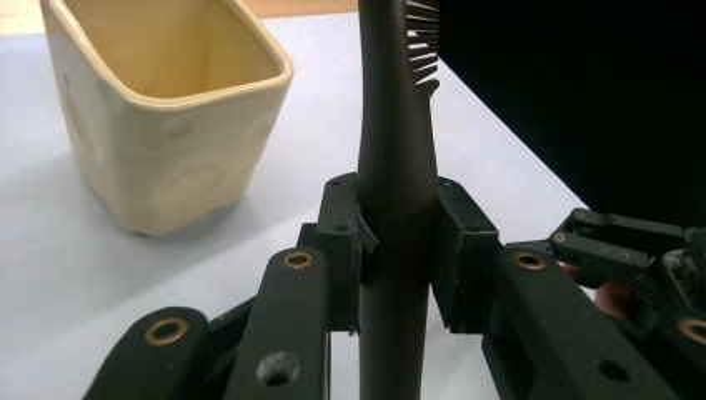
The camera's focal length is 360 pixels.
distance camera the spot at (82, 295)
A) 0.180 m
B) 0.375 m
A) 0.180 m
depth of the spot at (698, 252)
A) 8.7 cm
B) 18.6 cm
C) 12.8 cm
B) 18.6 cm
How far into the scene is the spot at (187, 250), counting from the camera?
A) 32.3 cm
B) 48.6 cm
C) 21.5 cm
C) 21.5 cm
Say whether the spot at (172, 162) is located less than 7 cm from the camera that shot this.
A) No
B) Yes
A) No
